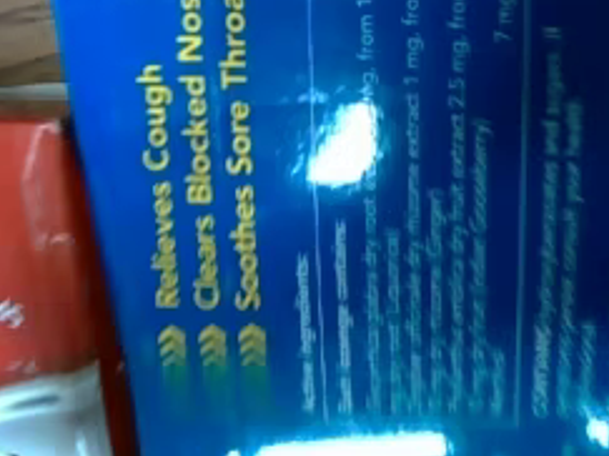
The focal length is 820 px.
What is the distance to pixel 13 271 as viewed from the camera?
11.2 cm

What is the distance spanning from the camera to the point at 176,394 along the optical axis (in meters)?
0.111

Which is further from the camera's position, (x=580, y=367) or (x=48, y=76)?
(x=48, y=76)

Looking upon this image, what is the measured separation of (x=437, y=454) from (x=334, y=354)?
0.020 m

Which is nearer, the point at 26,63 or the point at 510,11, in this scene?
the point at 510,11

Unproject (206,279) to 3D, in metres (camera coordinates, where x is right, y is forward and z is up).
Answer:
(-0.012, 0.104, -0.006)

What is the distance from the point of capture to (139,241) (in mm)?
104

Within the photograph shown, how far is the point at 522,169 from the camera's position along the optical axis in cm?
9.1

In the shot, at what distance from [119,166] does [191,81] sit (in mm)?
14

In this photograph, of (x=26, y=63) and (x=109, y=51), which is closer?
(x=109, y=51)

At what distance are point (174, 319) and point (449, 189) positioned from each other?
39 millimetres

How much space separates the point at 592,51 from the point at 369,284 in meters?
0.038

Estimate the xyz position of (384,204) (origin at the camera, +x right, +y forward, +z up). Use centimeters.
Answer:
(1.0, 9.6, 0.3)

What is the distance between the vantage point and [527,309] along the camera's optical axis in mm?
97

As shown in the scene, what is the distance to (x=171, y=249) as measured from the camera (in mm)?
103

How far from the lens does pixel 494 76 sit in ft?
0.289

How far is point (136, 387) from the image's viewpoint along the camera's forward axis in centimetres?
11.2

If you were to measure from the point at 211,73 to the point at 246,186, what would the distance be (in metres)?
0.014

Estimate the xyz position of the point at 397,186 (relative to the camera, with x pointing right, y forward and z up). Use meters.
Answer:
(0.011, 0.095, 0.005)

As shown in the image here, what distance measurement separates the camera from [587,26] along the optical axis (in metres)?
0.084
